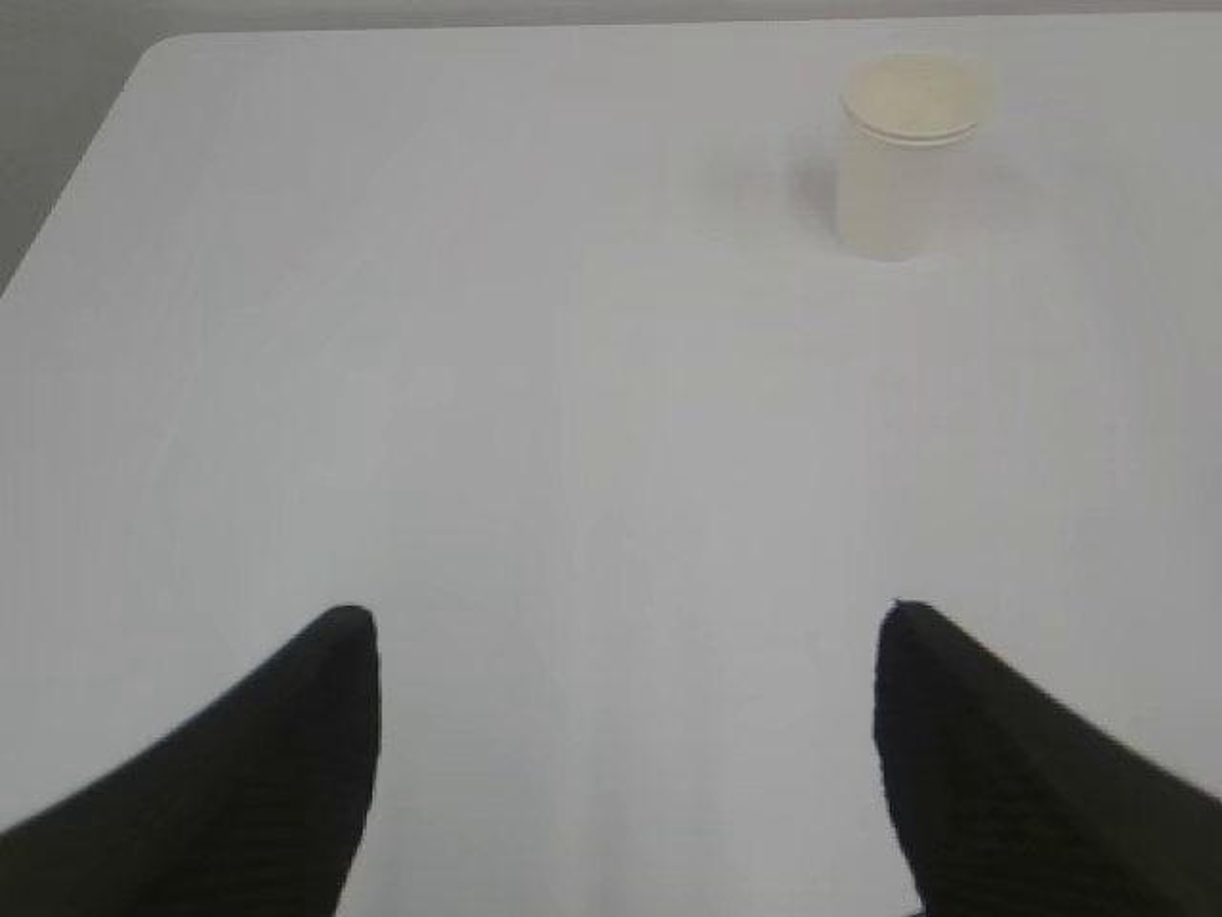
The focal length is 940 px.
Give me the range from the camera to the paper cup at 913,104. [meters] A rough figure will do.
0.48 m.
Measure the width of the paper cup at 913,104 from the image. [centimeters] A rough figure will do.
5 cm.
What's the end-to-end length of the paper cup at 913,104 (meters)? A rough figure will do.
0.10 m.
